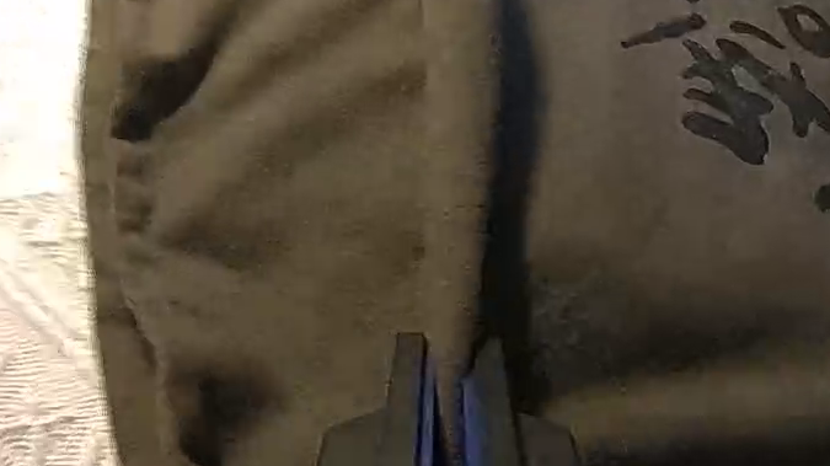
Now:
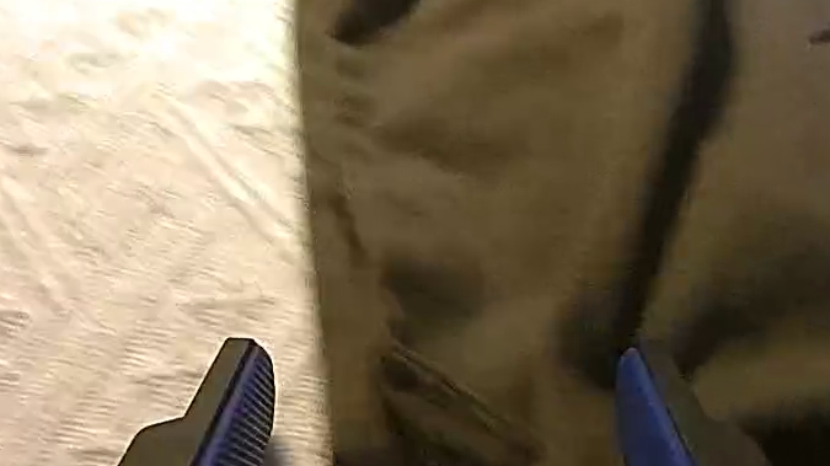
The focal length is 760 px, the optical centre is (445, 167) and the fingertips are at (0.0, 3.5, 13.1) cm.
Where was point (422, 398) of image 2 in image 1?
out of view
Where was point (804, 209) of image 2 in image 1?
[609, 241]
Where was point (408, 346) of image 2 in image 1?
[198, 459]
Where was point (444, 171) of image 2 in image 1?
[225, 268]
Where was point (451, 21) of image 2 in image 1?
[230, 100]
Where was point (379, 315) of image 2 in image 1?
[168, 428]
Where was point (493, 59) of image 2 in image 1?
[271, 137]
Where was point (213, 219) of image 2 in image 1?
[14, 342]
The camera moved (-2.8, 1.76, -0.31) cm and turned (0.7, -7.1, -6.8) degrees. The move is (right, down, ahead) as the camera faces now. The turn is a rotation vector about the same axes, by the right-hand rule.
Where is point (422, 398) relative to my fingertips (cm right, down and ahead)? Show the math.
Same point in image 1: out of view, so can't triangulate
Depth by eye ≈ 12.3 cm
Right of the camera ≈ -0.4 cm
Down from the camera ≈ 3.9 cm
Offset = (right, down, depth) - fingertips = (-0.4, 3.9, 12.3) - (0.0, 3.5, 13.1) = (-0.4, 0.4, -0.8) cm
If I closed now, would that point be between the fingertips? yes
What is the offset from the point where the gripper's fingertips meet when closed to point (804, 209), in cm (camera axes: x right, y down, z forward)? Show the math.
Same point in image 1: (609, 241)
Lens distortion: too large to triangulate
Depth by eye ≈ 13.7 cm
Right of the camera ≈ 7.0 cm
Down from the camera ≈ 0.8 cm
Offset = (right, down, depth) - fingertips = (7.0, 0.8, 13.7) - (0.0, 3.5, 13.1) = (7.0, -2.7, 0.6) cm
If I closed now, would that point be between the fingertips? no
